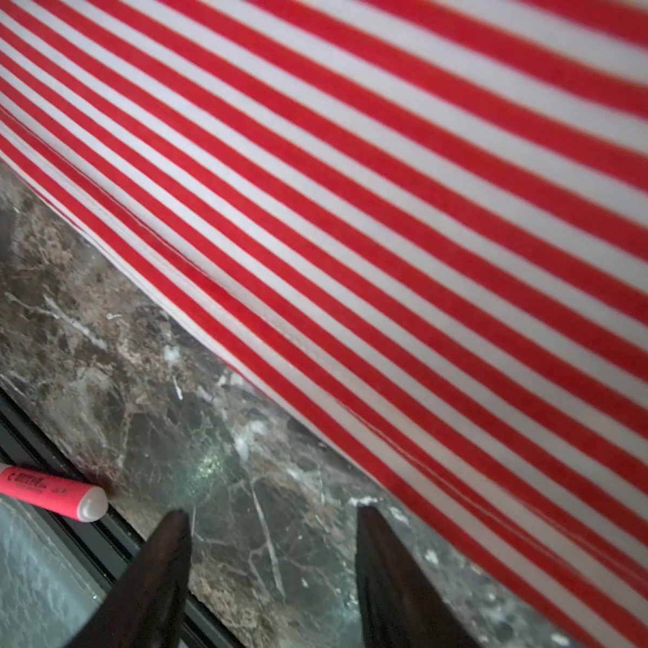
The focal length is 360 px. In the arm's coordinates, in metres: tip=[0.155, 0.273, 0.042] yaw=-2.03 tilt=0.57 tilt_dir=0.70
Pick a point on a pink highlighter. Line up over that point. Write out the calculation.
Pink highlighter: pixel (41, 485)
Spot straight below the gripper: (318, 461)
Offset right in the picture ≈ -0.159 m
Offset up in the picture ≈ -0.061 m
Picture right, in the arm's axes = (cos(yaw), sin(yaw)) = (cos(-2.03), sin(-2.03)) = (-0.443, -0.896)
Picture up, in the arm's axes = (-sin(yaw), cos(yaw)) = (0.896, -0.443)
Move = offset right × picture right + offset up × picture up = -0.159 × (-0.443, -0.896) + (-0.061) × (0.896, -0.443) = (0.016, 0.169) m
Target = tip + move = (0.155, 0.273) + (0.016, 0.169) = (0.171, 0.442) m
Distance to move = √(0.016² + 0.169²) = 0.170 m
Lined up to begin with (within 0.02 m)? 0.170 ≥ 0.02, so no
